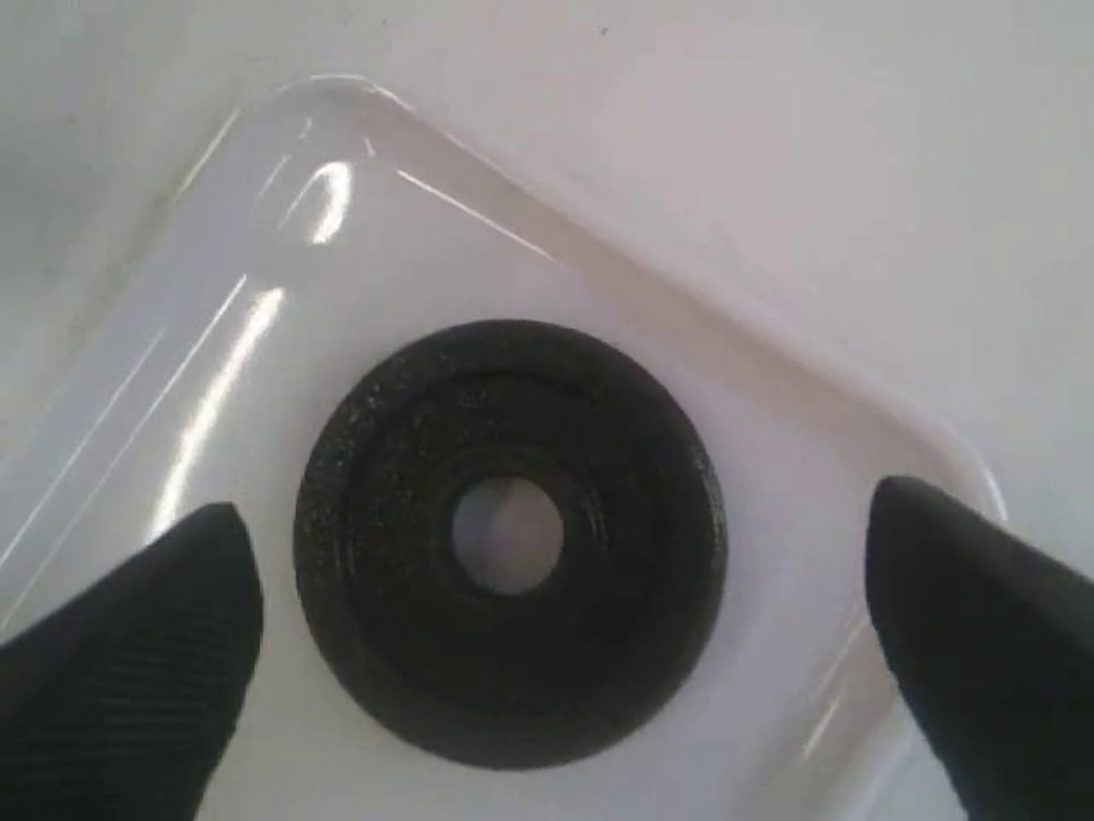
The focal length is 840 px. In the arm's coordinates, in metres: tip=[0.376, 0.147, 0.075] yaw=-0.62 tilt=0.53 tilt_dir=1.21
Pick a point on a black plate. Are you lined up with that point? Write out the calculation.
Black plate: at (631, 582)
Going straight down, the gripper lands at: (577, 566)
Offset right in the image ≈ 0.012 m
Offset up in the image ≈ -0.003 m
Image right, in the arm's axes = (cos(yaw), sin(yaw)) = (cos(-0.62), sin(-0.62)) = (0.814, -0.581)
Image up, in the arm's axes = (-sin(yaw), cos(yaw)) = (0.581, 0.814)
Move = offset right × image right + offset up × image up = 0.012 × (0.814, -0.581) + (-0.003) × (0.581, 0.814) = (0.008, -0.009) m
Goal = tip + move = (0.376, 0.147) + (0.008, -0.009) = (0.384, 0.138) m
Length of the move = √(0.008² + (-0.009)²) = 0.012 m
Lined up (within 0.02 m)? 0.012 < 0.02, so yes
